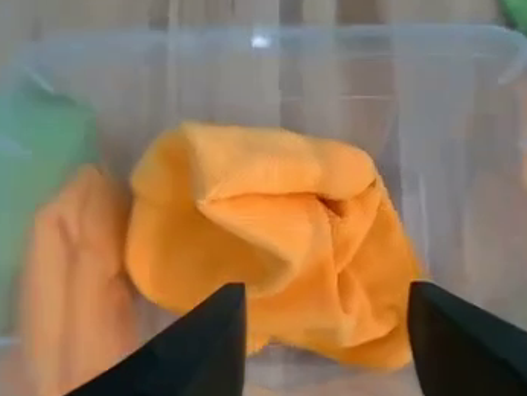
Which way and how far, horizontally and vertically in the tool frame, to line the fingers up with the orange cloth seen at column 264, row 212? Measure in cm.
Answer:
left 2.3 centimeters; down 3.2 centimeters
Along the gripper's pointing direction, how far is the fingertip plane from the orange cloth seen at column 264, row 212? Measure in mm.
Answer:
145 millimeters
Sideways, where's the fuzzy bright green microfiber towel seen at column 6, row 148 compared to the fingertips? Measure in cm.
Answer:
left 14.0 centimeters
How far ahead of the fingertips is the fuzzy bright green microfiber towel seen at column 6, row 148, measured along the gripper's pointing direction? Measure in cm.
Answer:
12.6 centimeters
